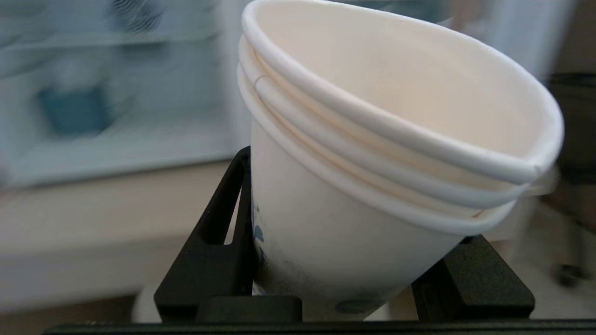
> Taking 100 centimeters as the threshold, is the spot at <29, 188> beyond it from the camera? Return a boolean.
False
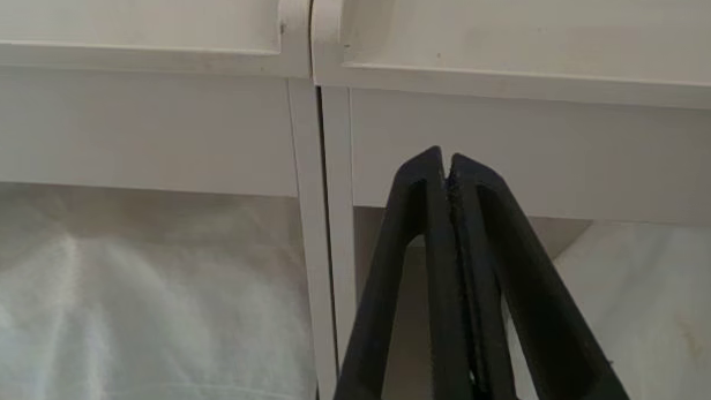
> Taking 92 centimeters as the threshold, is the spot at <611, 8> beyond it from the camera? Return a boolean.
False
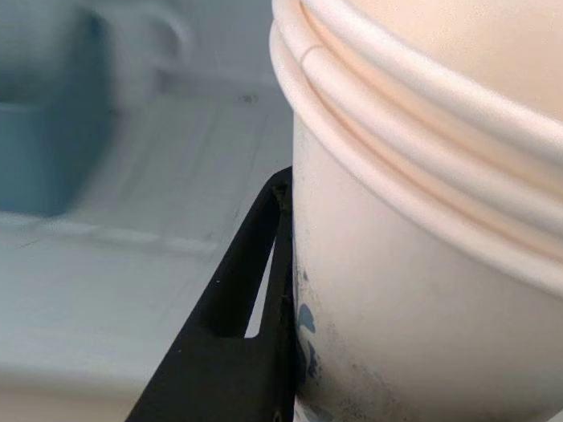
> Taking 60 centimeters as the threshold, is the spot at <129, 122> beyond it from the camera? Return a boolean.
False
